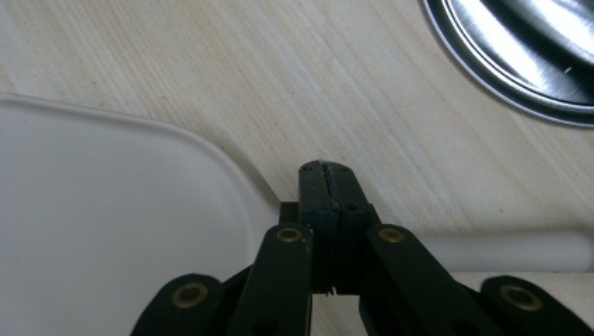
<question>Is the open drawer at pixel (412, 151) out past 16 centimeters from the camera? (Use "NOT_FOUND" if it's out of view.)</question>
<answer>NOT_FOUND</answer>
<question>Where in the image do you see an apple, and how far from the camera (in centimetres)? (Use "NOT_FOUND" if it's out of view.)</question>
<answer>NOT_FOUND</answer>
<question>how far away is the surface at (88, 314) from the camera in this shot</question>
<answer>11.0 centimeters</answer>
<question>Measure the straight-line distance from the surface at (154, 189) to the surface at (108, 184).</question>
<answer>1.8 centimeters</answer>
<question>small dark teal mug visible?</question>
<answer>no</answer>
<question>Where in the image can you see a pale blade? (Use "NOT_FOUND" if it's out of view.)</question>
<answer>(105, 231)</answer>
